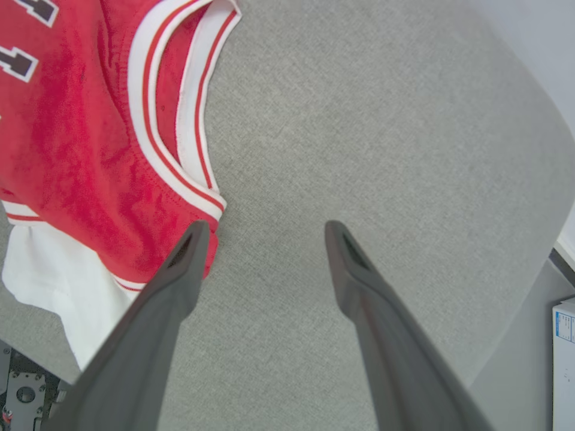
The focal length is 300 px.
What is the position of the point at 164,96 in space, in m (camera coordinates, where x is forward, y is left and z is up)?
(0.192, 0.083, 0.082)

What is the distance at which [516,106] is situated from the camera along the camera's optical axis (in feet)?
1.04

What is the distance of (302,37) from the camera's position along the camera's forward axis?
0.23 meters

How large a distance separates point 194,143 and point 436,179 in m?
0.22

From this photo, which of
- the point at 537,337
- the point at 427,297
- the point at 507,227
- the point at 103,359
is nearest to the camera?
the point at 103,359

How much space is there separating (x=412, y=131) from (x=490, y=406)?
2.816 feet

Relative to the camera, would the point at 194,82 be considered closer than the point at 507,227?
Yes

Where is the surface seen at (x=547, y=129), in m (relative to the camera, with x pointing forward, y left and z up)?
(0.340, -0.290, 0.096)

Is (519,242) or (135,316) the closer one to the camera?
(135,316)

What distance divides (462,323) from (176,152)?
1.019 ft

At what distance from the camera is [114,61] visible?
0.17 metres

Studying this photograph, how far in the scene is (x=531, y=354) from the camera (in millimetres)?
807

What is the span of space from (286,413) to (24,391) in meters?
0.41

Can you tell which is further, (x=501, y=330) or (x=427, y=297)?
(x=501, y=330)

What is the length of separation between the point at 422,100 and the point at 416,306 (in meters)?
0.19

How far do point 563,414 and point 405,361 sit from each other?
3.831 feet

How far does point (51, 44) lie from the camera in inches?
5.50

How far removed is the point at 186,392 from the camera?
0.23 m

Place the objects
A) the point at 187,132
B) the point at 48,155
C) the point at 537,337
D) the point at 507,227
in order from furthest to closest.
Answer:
the point at 537,337, the point at 507,227, the point at 187,132, the point at 48,155

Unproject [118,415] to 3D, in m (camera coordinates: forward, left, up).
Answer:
(0.051, 0.031, -0.037)

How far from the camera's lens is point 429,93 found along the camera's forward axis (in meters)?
0.27

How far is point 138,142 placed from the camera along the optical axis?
0.18 metres

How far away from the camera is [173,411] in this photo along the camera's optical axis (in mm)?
226
